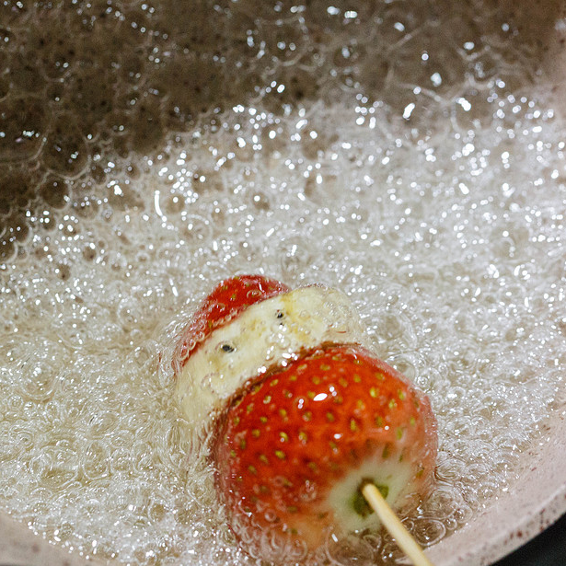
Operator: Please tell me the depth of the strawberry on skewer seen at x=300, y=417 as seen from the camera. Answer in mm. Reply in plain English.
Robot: Around 162mm.
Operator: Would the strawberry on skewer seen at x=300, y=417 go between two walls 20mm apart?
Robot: no
